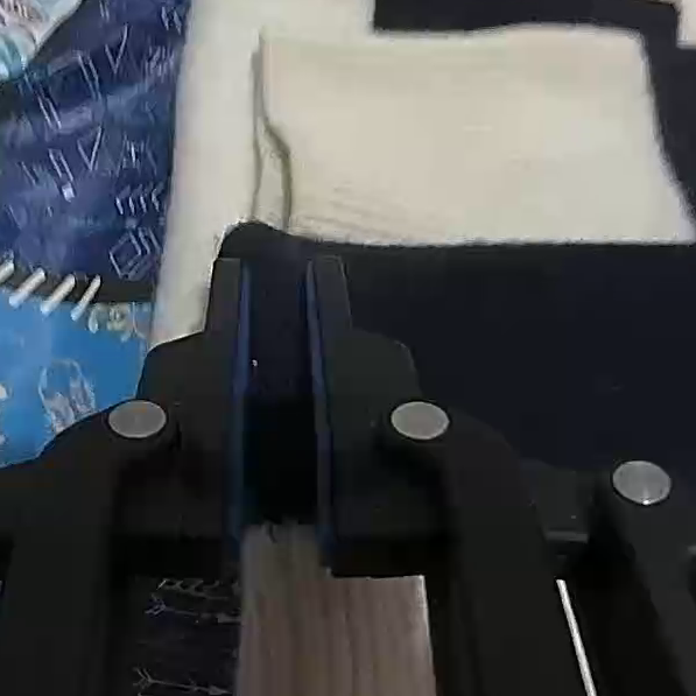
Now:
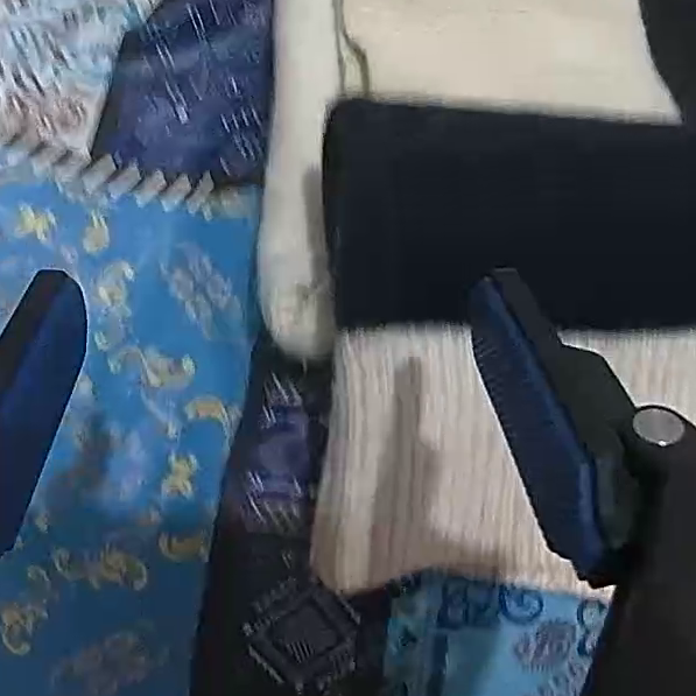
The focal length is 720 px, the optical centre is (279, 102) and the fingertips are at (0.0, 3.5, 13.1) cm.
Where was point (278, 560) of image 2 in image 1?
out of view
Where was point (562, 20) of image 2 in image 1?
[546, 95]
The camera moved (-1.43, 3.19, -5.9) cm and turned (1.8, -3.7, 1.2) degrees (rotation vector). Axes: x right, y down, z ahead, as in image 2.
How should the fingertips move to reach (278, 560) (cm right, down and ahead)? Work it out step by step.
In image 1: out of view, so can't triangulate
Depth ≈ 16.9 cm
Right of the camera ≈ 0.0 cm
Down from the camera ≈ 12.6 cm
Offset = (right, down, depth) − fingertips = (0.0, 12.6, 16.9) − (0.0, 3.5, 13.1) = (0.0, 9.1, 3.8) cm
Between the fingers? no
